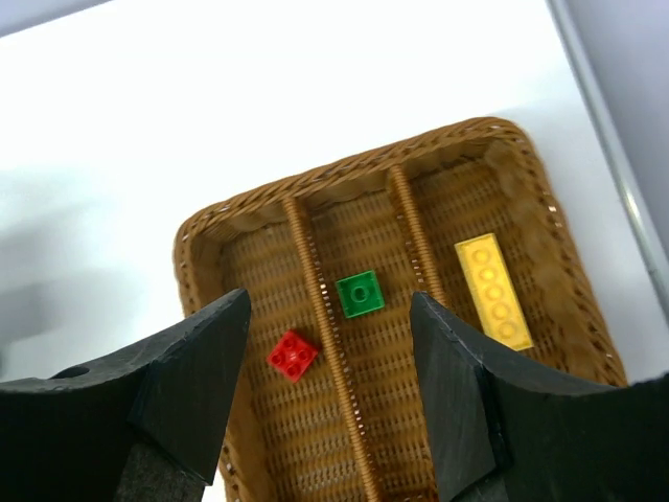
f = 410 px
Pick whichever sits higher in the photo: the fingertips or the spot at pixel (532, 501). the fingertips
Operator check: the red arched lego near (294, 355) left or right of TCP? left
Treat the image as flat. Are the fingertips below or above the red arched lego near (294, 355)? above
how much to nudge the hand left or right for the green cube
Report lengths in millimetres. 20 millimetres right
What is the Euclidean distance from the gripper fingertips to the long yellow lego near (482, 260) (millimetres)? 220 millimetres
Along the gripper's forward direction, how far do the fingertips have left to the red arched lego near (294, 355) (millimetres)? 67 millimetres
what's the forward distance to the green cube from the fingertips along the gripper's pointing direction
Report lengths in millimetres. 105 millimetres
